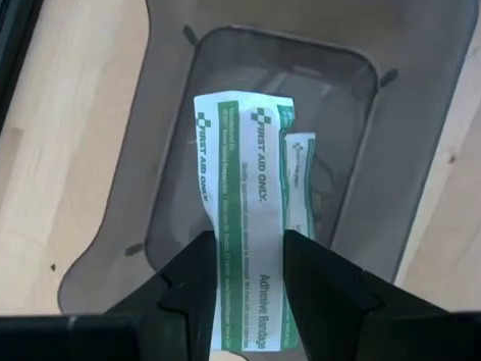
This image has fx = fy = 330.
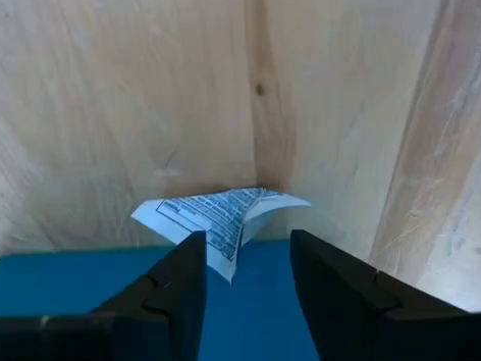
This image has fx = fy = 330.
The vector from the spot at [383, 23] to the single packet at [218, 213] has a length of 7.8 cm.
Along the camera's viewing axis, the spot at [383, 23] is 8.8 cm out.
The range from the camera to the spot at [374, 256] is 16.1 cm.
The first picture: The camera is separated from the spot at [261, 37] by 21.6 cm.
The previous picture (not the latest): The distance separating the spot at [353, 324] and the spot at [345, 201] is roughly 15.6 cm.
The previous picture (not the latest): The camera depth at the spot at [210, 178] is 10.3 cm.
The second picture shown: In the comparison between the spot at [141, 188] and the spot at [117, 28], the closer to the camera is the spot at [117, 28].
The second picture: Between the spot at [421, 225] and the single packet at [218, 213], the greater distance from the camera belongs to the spot at [421, 225].
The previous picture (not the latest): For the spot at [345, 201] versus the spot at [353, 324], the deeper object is the spot at [345, 201].
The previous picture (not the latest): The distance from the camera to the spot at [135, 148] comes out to 22.6 cm.
